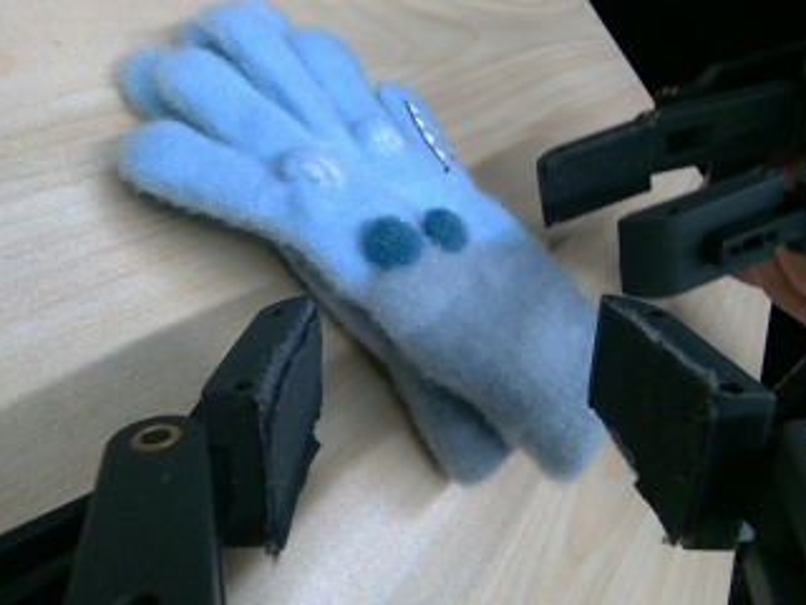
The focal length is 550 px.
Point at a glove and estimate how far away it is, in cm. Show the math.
Position in the image: (381, 260)
Opposite edges: (172, 47), (601, 437)
Apparent span = sqrt((601 - 172)**2 + (437 - 47)**2) = 580 px
Physical span ~ 11.1 cm
Distance = focal length * physical span / apparent span = 550 * 11.1 / 580 = 10.5 cm
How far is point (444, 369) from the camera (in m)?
0.102
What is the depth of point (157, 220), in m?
0.112
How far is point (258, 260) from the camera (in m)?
0.123
